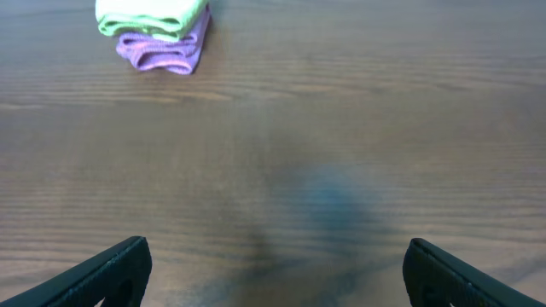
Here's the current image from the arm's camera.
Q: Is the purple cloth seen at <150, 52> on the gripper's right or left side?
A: left
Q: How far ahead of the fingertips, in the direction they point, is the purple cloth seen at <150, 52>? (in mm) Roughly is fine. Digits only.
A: 292
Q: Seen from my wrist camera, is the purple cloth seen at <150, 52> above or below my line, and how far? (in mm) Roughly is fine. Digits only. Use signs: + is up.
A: 35
